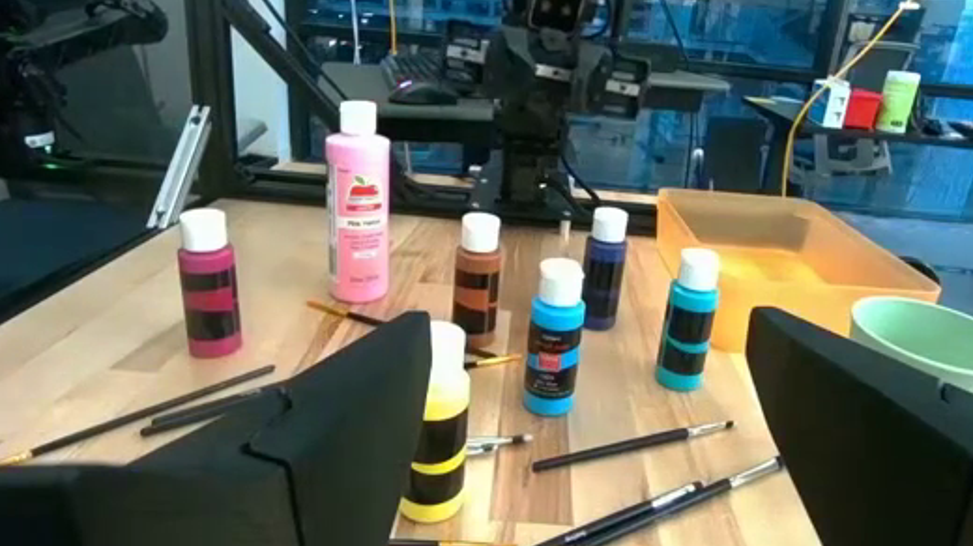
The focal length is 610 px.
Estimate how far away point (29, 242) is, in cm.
117.2
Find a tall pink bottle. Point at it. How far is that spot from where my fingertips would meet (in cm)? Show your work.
Where the fingertips would meet: at (601, 328), depth ≈ 10.9 cm
Tall pink bottle: at (358, 148), depth ≈ 46.8 cm
Ahead = object depth - fingertip depth = 46.8 - 10.9 = 35.9 cm
Right of the fingertips ≈ -15.3 cm
Down from the fingertips ≈ -7.8 cm
Straight-line distance = √(ahead² + right² + down²) = √(35.9² + (-15.3)² + (-7.8)²) = 39.8 cm
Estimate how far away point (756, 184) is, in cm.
300.8
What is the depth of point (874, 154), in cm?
243.4
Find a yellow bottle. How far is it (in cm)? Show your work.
Location: (433, 498)
Opposite edges: (428, 521), (462, 328)
Apparent size = √((462 - 428)² + (521 - 328)²) = 196 px
Actual size ≈ 9.8 cm
Distance = focal length · actual size / apparent size = 610 · 9.8 / 196 = 30.5 cm
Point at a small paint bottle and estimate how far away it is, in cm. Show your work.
Location: (558, 307)
Opposite edges: (544, 413), (565, 259)
Apparent size = √((565 - 544)² + (413 - 259)²) = 155 px
Actual size ≈ 10.1 cm
Distance = focal length · actual size / apparent size = 610 · 10.1 / 155 = 39.7 cm
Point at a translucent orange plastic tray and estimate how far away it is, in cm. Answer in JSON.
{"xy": [803, 264], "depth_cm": 68.7}
